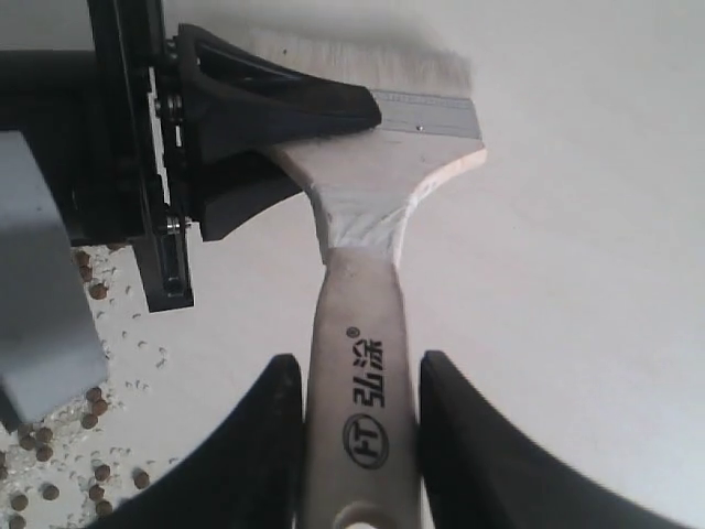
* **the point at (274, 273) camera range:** 0.284 m
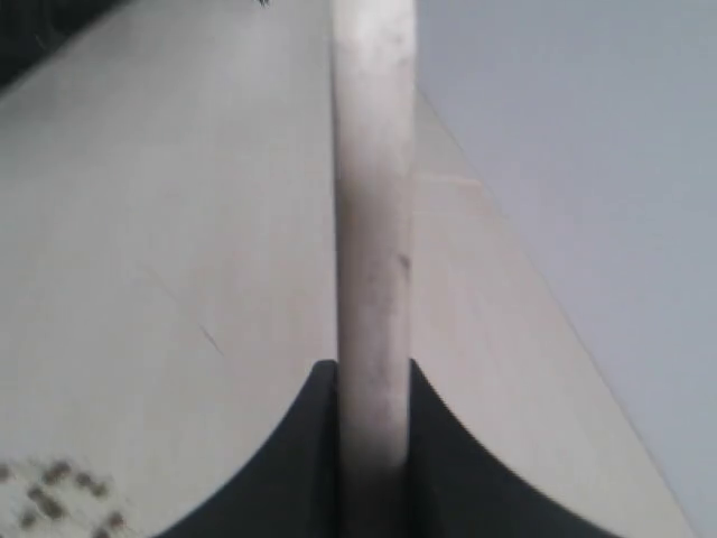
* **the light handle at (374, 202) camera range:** 0.072 m
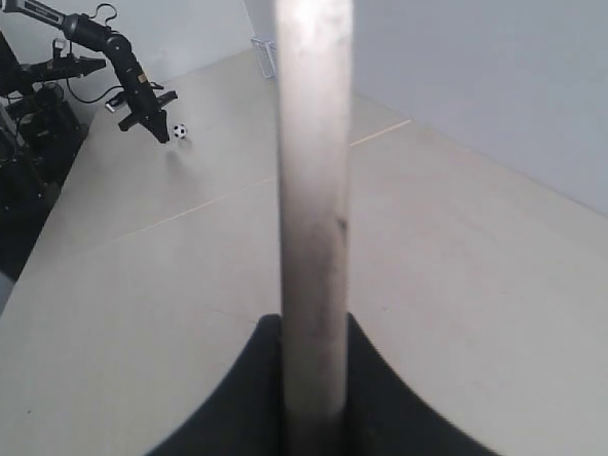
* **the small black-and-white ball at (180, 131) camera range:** 1.218 m
